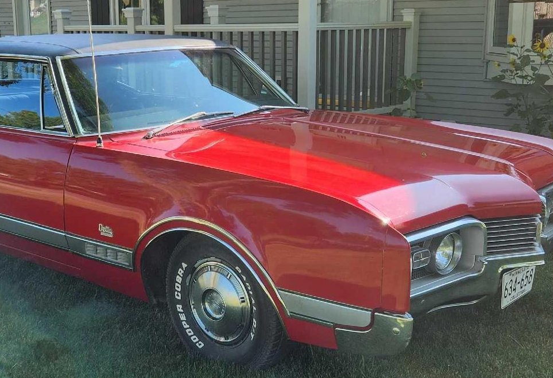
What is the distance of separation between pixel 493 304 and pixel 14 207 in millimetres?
2448

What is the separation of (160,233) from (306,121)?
1.34 meters

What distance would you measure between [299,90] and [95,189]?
3665mm

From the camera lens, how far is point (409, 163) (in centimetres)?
350

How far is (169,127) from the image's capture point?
12.9 ft

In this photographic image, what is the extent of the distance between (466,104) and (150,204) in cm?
598

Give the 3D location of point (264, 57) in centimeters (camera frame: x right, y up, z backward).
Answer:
(-13, 142, -833)

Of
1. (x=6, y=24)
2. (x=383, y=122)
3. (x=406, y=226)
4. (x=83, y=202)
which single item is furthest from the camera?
(x=6, y=24)

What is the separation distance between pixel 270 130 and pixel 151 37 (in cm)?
111

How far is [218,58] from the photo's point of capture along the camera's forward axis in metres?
4.68

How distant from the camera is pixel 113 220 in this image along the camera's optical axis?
11.8 ft

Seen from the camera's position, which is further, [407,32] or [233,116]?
[407,32]

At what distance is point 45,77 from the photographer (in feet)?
13.2

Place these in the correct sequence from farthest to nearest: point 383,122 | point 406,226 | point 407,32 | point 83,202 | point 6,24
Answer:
point 6,24, point 407,32, point 383,122, point 83,202, point 406,226

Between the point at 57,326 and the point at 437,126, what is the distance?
2.42 meters

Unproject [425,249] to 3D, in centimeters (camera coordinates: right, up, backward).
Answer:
(57, -23, -303)

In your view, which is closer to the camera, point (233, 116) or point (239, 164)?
point (239, 164)

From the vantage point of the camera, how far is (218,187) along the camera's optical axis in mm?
3219

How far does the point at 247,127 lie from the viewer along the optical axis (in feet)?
13.4

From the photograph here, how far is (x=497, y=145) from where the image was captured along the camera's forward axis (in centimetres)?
421

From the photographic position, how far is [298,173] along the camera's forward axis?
10.5 ft

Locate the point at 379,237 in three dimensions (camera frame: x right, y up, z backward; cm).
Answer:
(37, -17, -281)
